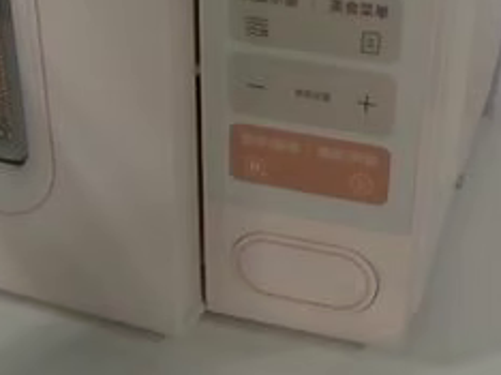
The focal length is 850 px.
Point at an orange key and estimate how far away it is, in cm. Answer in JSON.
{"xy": [309, 166], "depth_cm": 29.7}
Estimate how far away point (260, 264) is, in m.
0.323
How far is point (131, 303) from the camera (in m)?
0.350
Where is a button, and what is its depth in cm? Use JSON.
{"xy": [309, 273], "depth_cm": 31.9}
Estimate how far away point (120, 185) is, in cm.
32.3
